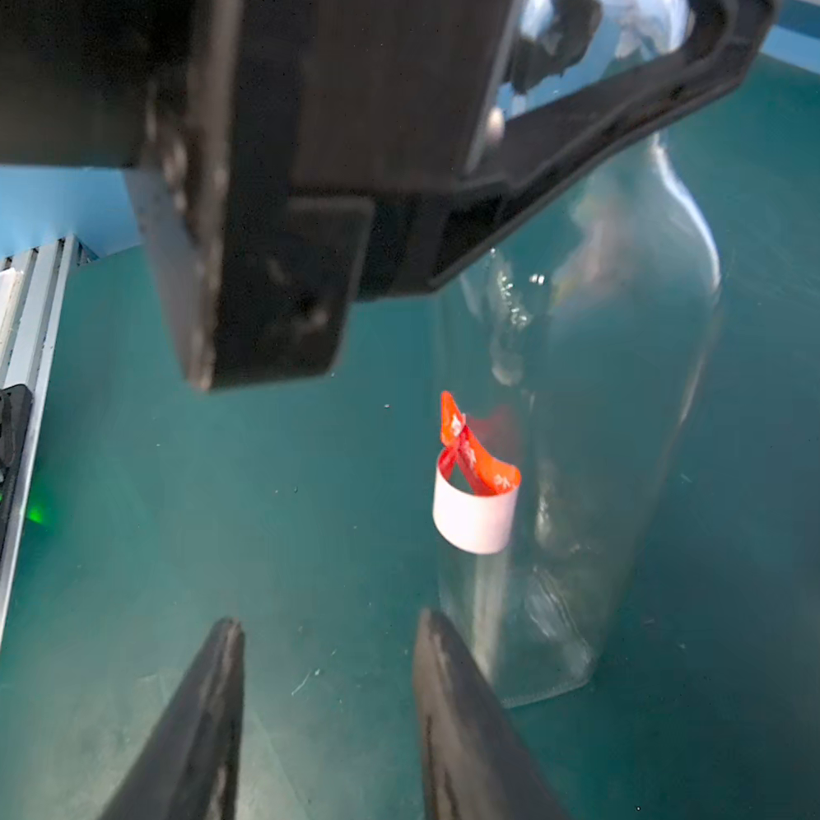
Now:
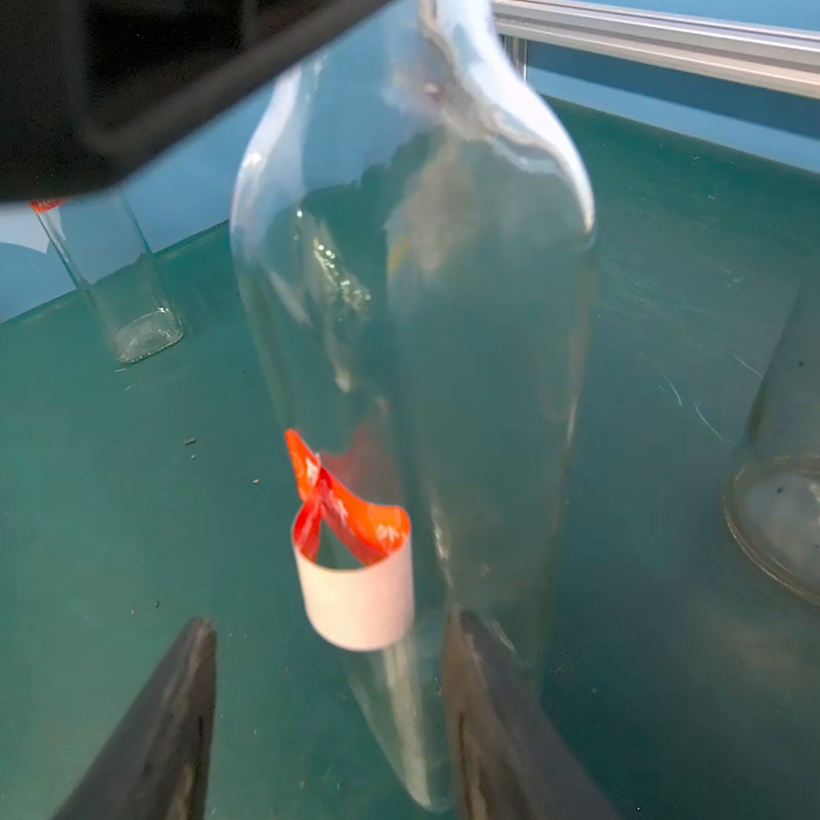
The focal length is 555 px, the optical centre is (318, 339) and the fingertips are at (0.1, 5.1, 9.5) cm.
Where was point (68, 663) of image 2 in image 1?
[226, 519]
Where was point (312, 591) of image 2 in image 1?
[440, 500]
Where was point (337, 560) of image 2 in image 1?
[461, 486]
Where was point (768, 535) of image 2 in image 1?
out of view
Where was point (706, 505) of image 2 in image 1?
out of view
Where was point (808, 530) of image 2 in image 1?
out of view
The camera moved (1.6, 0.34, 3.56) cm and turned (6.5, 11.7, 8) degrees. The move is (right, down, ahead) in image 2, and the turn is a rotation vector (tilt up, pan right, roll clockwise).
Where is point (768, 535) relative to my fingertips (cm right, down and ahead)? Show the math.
Same point in image 1: out of view, so can't triangulate
Depth by eye ≈ 24.5 cm
Right of the camera ≈ 19.9 cm
Down from the camera ≈ 8.1 cm
From the fingertips = (right, down, depth) − fingertips = (19.9, 8.1, 24.5) − (0.1, 5.1, 9.5) = (19.8, 3.0, 15.0) cm
Between the fingers? no
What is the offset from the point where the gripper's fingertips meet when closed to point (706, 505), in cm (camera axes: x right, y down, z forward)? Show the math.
Same point in image 1: out of view, so can't triangulate
Depth by eye ≈ 26.3 cm
Right of the camera ≈ 18.4 cm
Down from the camera ≈ 7.4 cm
From the fingertips = (right, down, depth) − fingertips = (18.4, 7.4, 26.3) − (0.1, 5.1, 9.5) = (18.3, 2.3, 16.8) cm
Between the fingers? no
